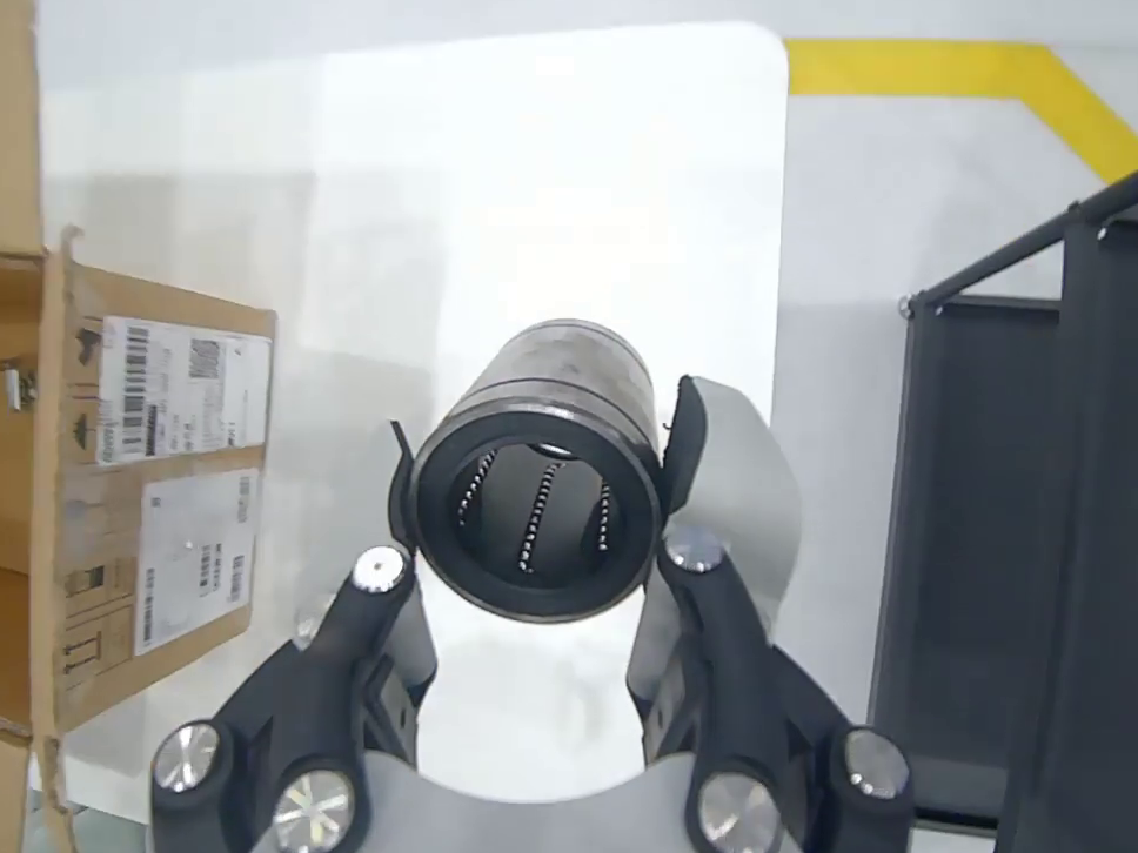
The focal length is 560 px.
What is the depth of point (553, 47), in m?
0.363
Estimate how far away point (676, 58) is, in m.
0.346
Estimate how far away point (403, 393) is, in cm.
38.2
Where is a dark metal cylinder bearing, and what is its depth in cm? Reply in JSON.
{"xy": [534, 488], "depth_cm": 12.1}
